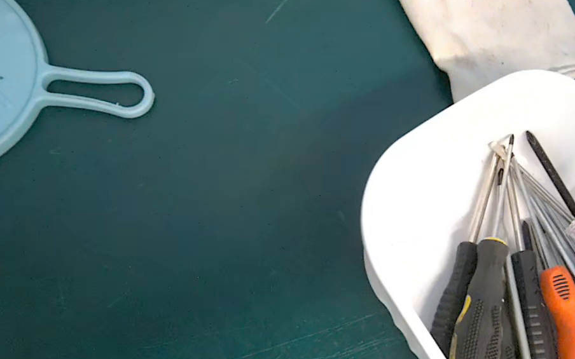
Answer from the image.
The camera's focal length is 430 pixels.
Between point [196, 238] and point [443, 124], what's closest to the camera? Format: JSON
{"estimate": "point [443, 124]"}
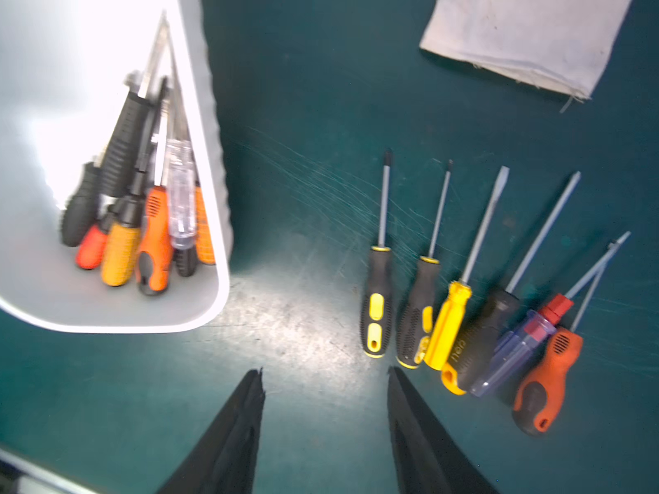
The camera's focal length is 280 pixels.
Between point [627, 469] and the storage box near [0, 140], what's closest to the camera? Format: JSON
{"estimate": "storage box near [0, 140]"}
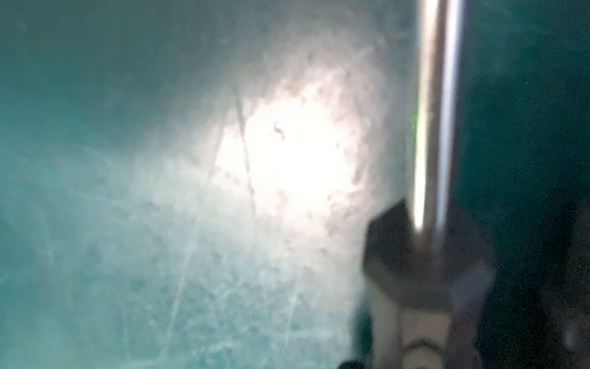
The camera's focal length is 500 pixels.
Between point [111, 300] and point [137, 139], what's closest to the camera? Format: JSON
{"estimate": "point [137, 139]"}
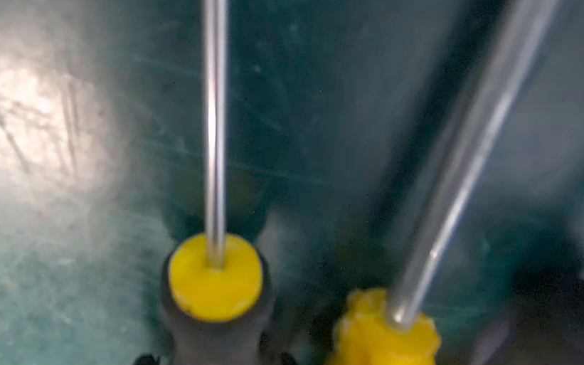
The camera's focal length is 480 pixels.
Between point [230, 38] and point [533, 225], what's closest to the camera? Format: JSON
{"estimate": "point [230, 38]"}
